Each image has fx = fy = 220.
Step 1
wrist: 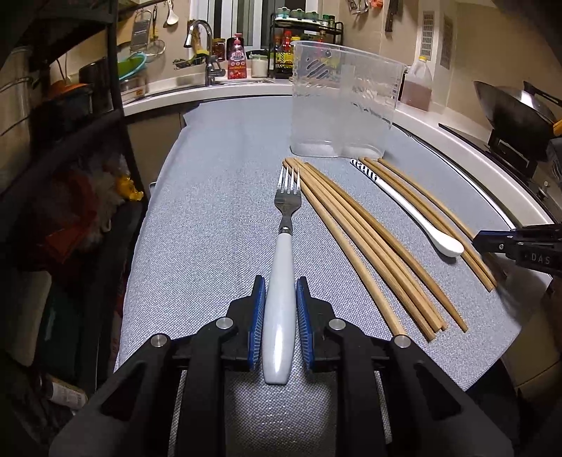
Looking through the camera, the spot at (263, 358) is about 8.8 cm away.
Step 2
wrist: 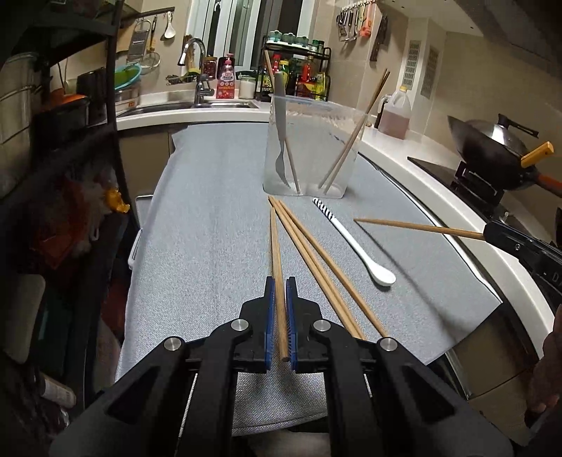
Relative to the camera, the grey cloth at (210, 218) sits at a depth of 27.1 cm.
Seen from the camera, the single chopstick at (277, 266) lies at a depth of 21.4 cm.
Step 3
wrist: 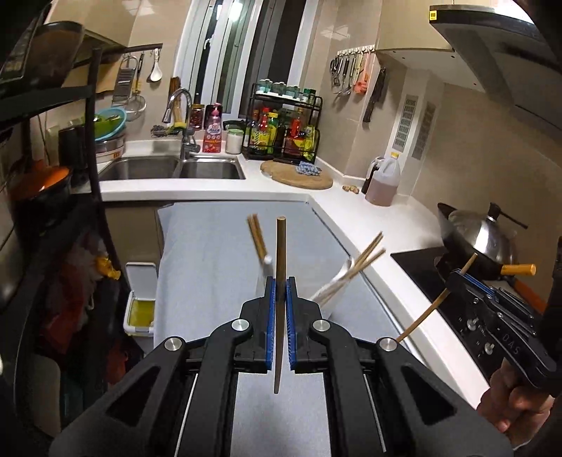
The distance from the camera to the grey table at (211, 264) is 48.7 cm.
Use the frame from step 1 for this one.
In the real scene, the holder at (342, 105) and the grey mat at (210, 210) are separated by 20.5 cm, point to point.
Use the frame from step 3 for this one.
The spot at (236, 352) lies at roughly 6.6 cm from the camera.
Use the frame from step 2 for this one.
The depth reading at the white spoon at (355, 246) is 25.9 cm.
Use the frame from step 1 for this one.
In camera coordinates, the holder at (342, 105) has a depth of 23.5 cm.
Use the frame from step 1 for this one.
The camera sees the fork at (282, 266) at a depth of 13.1 cm.
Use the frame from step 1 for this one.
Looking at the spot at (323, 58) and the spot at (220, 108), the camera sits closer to the spot at (323, 58).
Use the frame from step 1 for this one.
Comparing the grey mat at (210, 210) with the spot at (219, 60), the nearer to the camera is the grey mat at (210, 210).
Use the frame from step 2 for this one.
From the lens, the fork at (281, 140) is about 29.3 cm away.
